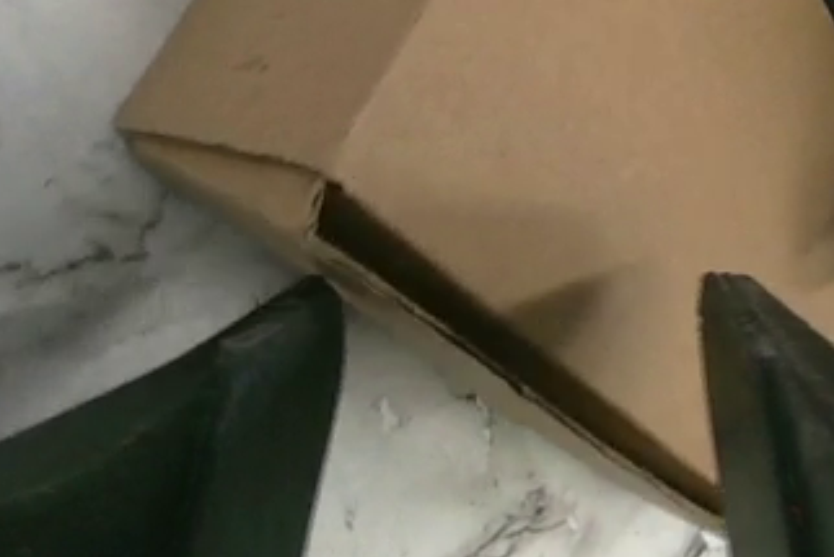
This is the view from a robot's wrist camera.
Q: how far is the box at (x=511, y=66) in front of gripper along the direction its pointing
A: 1.5cm
